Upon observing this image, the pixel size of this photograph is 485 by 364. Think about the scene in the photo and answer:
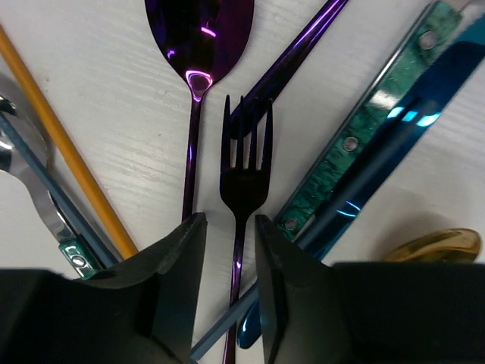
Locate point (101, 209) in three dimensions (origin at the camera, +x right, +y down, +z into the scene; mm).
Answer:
(-70, 12, 149)

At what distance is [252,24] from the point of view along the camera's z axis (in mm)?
115

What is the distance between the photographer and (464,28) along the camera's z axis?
0.109m

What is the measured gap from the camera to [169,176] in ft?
0.470

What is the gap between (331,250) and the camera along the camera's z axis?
15.4 cm

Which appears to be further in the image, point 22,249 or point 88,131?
point 22,249

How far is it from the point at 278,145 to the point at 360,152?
36 mm

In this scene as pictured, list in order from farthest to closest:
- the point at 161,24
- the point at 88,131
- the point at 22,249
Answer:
1. the point at 22,249
2. the point at 88,131
3. the point at 161,24

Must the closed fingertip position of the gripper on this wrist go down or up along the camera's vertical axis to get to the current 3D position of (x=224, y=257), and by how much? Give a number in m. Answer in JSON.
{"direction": "down", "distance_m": 0.021}

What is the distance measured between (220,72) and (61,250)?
12.1 cm

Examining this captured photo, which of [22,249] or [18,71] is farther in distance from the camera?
[22,249]

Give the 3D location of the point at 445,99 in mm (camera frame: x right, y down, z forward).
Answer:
(83, -35, 118)

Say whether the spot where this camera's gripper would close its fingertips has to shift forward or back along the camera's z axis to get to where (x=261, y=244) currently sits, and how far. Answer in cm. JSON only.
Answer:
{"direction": "back", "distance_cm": 4.2}

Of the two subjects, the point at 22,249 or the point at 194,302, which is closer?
the point at 194,302

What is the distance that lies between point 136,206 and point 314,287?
0.414ft

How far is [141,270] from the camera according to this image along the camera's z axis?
0.076 m

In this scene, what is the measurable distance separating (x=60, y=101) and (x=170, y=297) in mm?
105

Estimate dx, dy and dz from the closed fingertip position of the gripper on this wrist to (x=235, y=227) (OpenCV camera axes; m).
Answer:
(0.003, 0.004, 0.003)

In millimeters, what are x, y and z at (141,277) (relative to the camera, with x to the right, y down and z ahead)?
(-23, 21, 70)

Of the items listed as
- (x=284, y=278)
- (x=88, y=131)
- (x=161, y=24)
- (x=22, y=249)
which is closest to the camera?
(x=284, y=278)

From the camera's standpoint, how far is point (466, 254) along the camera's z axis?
116 mm

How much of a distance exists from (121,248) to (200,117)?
0.083m

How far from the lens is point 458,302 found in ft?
0.102

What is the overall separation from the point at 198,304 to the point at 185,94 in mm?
120

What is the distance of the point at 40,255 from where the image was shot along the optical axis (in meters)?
0.168

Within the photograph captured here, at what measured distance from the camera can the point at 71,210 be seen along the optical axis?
0.148 meters

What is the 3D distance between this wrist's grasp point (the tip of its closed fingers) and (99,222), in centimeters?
6.8
